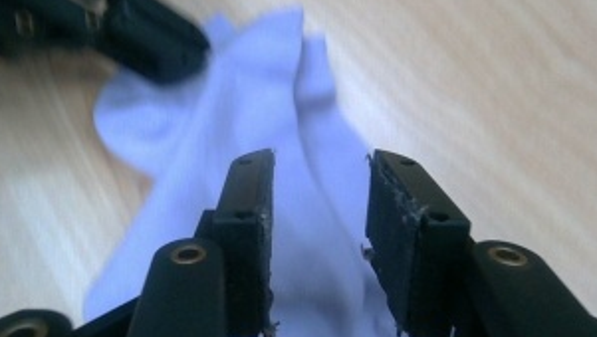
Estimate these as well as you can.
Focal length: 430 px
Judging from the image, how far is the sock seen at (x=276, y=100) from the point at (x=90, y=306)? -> approximately 10.3 cm
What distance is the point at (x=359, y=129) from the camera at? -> approximately 18.8 cm
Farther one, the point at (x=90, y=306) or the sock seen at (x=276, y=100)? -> the sock seen at (x=276, y=100)
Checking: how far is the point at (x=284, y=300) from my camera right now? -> approximately 15.0 cm
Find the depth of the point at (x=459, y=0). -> approximately 21.8 cm
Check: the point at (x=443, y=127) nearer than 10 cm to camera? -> nope
